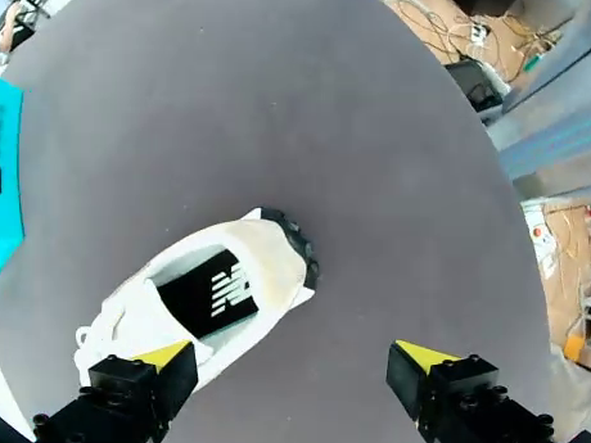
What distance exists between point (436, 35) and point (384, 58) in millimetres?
1385

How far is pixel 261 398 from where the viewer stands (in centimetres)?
23.5

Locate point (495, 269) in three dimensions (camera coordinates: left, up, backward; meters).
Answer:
(-0.226, -0.049, -0.243)

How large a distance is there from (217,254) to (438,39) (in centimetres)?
163.2

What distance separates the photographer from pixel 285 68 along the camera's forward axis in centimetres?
27.4

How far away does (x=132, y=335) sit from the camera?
0.152m

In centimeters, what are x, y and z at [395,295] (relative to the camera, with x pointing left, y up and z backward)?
(-9.7, -7.1, -24.4)

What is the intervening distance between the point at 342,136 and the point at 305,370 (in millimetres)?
236

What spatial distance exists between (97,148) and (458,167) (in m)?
0.433

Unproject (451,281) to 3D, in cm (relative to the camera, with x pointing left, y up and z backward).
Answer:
(-16.2, -6.0, -24.4)

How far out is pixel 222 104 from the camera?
271 millimetres

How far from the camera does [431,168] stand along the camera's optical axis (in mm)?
257

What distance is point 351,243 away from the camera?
0.823 feet

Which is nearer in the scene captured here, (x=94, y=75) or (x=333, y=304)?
(x=333, y=304)

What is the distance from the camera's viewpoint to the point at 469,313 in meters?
0.239

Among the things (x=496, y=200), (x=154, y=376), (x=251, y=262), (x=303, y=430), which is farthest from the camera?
(x=496, y=200)

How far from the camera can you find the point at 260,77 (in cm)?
27.3

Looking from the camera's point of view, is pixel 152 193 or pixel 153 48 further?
pixel 153 48

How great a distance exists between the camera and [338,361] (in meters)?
0.238

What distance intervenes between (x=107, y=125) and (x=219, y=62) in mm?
164

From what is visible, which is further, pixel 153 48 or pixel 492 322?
pixel 153 48

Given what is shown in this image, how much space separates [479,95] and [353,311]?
3.253 ft

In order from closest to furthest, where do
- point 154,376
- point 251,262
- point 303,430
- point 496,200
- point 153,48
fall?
1. point 154,376
2. point 251,262
3. point 303,430
4. point 496,200
5. point 153,48
